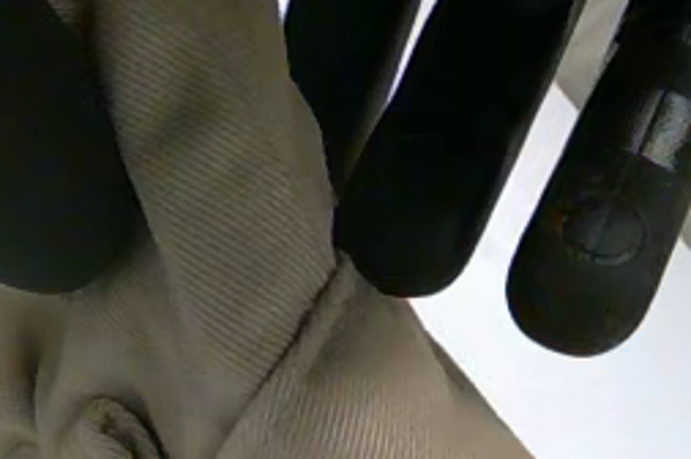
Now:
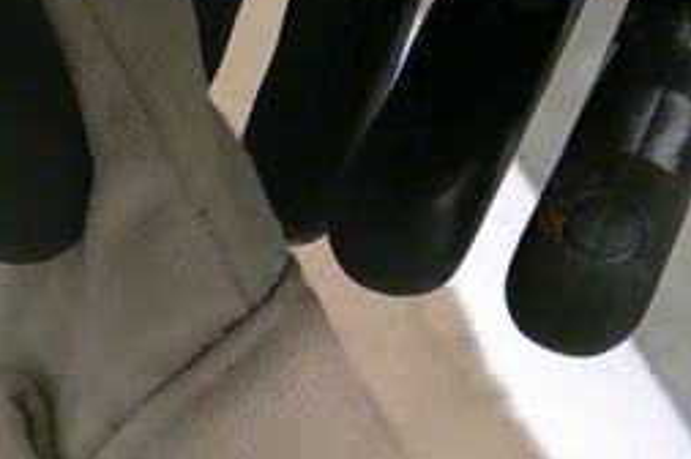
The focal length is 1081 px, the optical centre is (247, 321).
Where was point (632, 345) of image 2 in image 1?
out of view
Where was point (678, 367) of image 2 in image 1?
out of view
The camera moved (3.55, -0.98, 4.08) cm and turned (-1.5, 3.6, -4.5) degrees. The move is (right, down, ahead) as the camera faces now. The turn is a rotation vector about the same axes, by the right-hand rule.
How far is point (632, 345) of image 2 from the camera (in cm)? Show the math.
Match in image 1: out of view, so can't triangulate
Depth by eye ≈ 64.1 cm
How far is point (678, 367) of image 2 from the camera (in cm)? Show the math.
Match in image 1: out of view, so can't triangulate
Depth by eye ≈ 63.1 cm
